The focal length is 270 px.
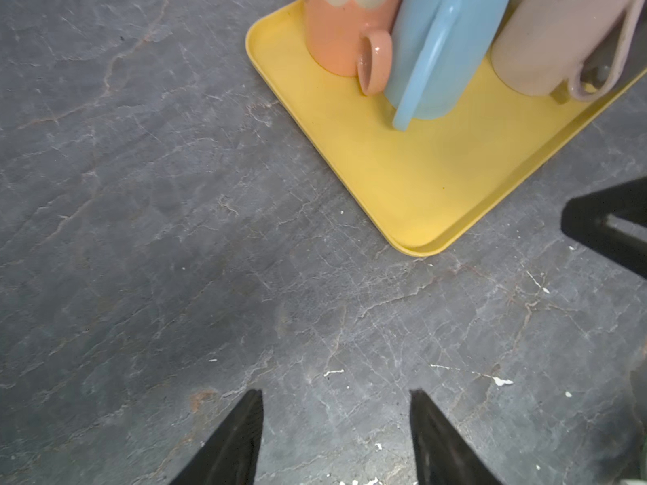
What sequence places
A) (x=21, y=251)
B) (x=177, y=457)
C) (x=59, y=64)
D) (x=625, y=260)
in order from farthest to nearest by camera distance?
1. (x=59, y=64)
2. (x=21, y=251)
3. (x=177, y=457)
4. (x=625, y=260)

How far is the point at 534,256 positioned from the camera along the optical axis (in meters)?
0.234

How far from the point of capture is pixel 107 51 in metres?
0.275

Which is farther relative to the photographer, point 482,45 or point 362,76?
point 362,76

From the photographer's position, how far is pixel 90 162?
0.808ft

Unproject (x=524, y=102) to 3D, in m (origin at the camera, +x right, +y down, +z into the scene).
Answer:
(0.207, -0.134, 0.271)

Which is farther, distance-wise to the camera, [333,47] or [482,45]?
[333,47]

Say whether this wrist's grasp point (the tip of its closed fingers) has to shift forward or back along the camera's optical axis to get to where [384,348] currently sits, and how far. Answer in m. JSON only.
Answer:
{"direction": "forward", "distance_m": 0.120}

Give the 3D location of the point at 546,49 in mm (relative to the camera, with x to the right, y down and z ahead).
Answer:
(200, -161, 236)

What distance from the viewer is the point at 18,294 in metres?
0.218

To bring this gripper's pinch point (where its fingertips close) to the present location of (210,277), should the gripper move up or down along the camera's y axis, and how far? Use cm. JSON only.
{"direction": "up", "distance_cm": 2.6}

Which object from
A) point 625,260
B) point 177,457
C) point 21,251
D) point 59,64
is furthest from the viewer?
point 59,64

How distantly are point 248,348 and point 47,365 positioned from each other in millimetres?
143

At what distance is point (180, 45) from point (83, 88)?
0.095m

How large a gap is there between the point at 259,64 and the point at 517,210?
0.279m

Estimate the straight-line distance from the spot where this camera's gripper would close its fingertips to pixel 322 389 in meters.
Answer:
0.123

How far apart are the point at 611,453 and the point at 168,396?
33.9 centimetres

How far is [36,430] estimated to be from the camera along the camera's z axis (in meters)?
0.196

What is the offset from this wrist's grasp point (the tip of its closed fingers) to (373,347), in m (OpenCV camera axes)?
(0.037, 0.026, 0.120)

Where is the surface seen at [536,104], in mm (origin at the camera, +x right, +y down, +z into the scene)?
(220, -133, 271)

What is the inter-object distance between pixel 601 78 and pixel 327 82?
0.832 ft

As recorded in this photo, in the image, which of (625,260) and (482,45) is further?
(482,45)

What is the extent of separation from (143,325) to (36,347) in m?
0.074

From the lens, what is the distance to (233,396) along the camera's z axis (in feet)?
0.665

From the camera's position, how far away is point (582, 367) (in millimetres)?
212

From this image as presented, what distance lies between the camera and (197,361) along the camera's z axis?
0.683ft

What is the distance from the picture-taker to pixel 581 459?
0.195 meters
